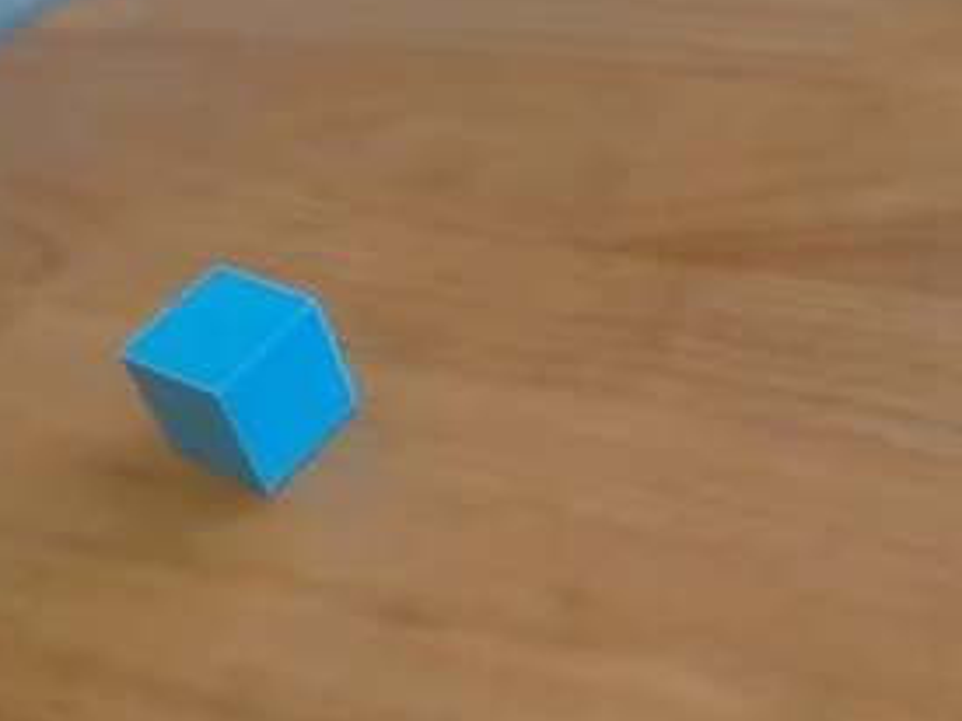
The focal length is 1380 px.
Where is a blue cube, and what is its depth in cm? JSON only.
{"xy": [236, 369], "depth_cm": 26.8}
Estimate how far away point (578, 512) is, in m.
0.269
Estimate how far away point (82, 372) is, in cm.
32.6
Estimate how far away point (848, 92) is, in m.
0.351
